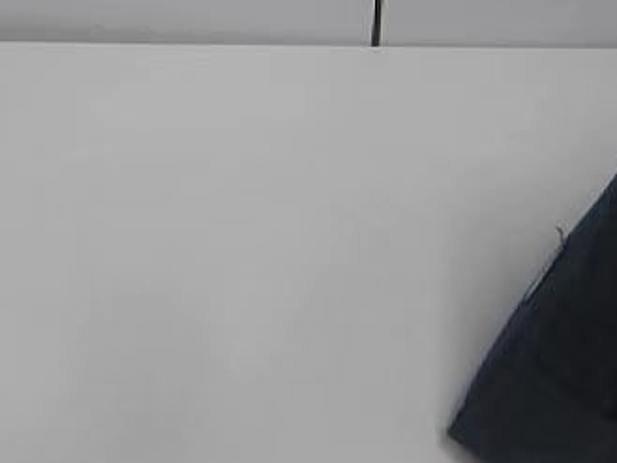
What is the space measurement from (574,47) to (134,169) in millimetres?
400

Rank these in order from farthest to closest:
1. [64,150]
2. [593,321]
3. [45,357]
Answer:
[64,150]
[45,357]
[593,321]

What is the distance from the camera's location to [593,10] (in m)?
0.772

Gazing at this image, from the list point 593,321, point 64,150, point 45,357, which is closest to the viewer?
point 593,321

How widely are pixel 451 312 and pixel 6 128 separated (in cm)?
34.8

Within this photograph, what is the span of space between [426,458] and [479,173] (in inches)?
9.71

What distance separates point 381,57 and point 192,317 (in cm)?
33.4

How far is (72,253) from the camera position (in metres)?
0.564

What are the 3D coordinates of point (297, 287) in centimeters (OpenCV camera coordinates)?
(-0.7, 3.3, 54.6)

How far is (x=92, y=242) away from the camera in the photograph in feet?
1.876

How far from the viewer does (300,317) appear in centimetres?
52.8

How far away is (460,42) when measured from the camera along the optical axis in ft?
2.580

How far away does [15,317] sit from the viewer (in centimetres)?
52.2

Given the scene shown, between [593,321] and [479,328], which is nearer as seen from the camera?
[593,321]

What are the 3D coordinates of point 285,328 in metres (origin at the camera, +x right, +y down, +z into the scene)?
(-0.013, 0.055, 0.520)

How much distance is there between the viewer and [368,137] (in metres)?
0.671

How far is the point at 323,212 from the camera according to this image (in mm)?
601

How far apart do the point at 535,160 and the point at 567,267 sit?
0.910 ft

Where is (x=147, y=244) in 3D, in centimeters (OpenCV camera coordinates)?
(-9.9, 0.8, 57.2)

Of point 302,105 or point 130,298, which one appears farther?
point 302,105

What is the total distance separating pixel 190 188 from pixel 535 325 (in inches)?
11.52

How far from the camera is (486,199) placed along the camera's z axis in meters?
0.617
